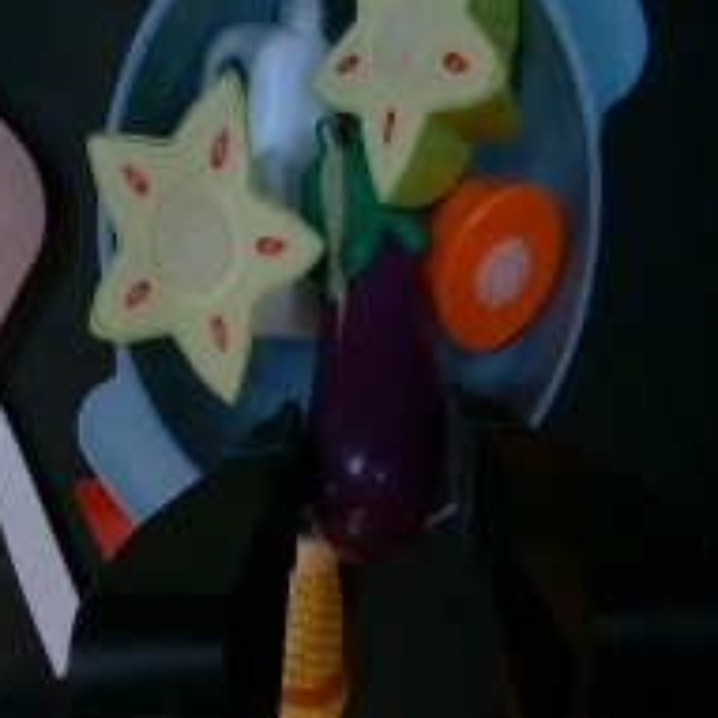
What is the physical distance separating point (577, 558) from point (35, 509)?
0.183m

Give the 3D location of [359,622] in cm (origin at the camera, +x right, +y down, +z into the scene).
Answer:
(0.0, 7.5, 22.5)

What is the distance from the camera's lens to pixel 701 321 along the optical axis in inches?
8.53

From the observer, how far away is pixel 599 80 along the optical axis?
14.3 centimetres

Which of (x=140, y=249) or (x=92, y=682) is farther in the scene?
(x=140, y=249)

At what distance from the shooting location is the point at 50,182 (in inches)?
7.26

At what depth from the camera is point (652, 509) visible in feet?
0.283

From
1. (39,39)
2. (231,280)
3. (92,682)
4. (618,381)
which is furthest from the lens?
(618,381)

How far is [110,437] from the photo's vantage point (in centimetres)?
14.8

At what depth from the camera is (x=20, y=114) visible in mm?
180

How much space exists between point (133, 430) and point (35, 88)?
9.3 cm

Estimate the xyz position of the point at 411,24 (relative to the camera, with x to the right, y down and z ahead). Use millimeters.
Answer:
(11, -54, 126)

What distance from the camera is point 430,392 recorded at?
0.133 m

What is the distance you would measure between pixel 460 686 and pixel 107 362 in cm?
16.3

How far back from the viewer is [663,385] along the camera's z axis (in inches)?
8.67

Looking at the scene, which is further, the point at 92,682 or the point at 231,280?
the point at 231,280

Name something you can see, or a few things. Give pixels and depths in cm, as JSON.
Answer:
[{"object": "blue bowl", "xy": [595, 43], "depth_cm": 14.1}, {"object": "eggplant", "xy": [377, 422], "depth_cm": 12.7}]
